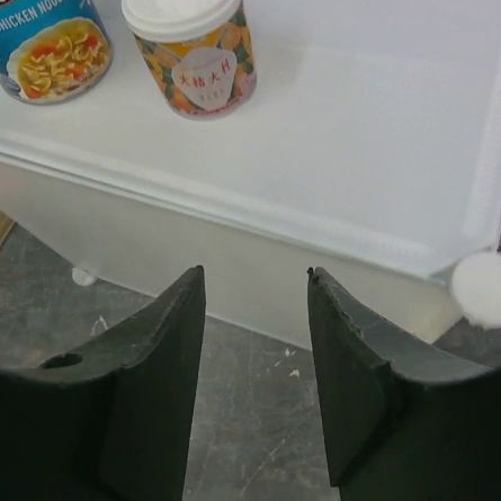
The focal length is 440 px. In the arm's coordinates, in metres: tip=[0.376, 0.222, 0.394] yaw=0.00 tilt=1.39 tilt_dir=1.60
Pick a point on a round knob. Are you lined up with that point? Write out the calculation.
Round knob: pixel (490, 286)
Where the gripper would land, going straight down: (299, 413)
Offset right in the picture ~ 0.103 m
Offset up in the picture ~ 0.019 m
Picture right, in the arm's axes = (cos(yaw), sin(yaw)) = (cos(0.00), sin(0.00)) = (1.000, 0.000)
Picture up, in the arm's axes = (-sin(yaw), cos(yaw)) = (0.000, 1.000)
Move = offset right * picture right + offset up * picture up = 0.103 * (1.000, 0.000) + 0.019 * (0.000, 1.000) = (0.103, 0.019) m
Target = tip + move = (0.376, 0.222) + (0.103, 0.019) = (0.479, 0.241) m
Distance to move = sqrt(0.103**2 + 0.019**2) = 0.105 m
Lined up (within 0.02 m)? 0.105 >= 0.02, so no
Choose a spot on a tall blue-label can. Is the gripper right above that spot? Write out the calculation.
Tall blue-label can: pixel (27, 14)
Where the gripper would land, going straight down: (299, 413)
Offset right in the picture ~ -0.133 m
Offset up in the picture ~ 0.172 m
Picture right, in the arm's axes = (cos(yaw), sin(yaw)) = (cos(0.00), sin(0.00)) = (1.000, 0.000)
Picture up, in the arm's axes = (-sin(yaw), cos(yaw)) = (0.000, 1.000)
Move = offset right * picture right + offset up * picture up = -0.133 * (1.000, 0.000) + 0.172 * (0.000, 1.000) = (-0.133, 0.172) m
Target = tip + move = (0.376, 0.222) + (-0.133, 0.172) = (0.243, 0.394) m
Distance to move = sqrt((-0.133)**2 + 0.172**2) = 0.217 m
Lined up (within 0.02 m)? 0.217 >= 0.02, so no
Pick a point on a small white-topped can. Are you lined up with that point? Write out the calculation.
Small white-topped can: pixel (182, 6)
Where the gripper would land, going straight down: (299, 413)
Offset right in the picture ~ -0.039 m
Offset up in the picture ~ 0.155 m
Picture right, in the arm's axes = (cos(yaw), sin(yaw)) = (cos(0.00), sin(0.00)) = (1.000, 0.000)
Picture up, in the arm's axes = (-sin(yaw), cos(yaw)) = (0.000, 1.000)
Move = offset right * picture right + offset up * picture up = -0.039 * (1.000, 0.000) + 0.155 * (0.000, 1.000) = (-0.039, 0.155) m
Target = tip + move = (0.376, 0.222) + (-0.039, 0.155) = (0.337, 0.377) m
Distance to move = sqrt((-0.039)**2 + 0.155**2) = 0.160 m
Lined up (within 0.02 m)? 0.160 >= 0.02, so no
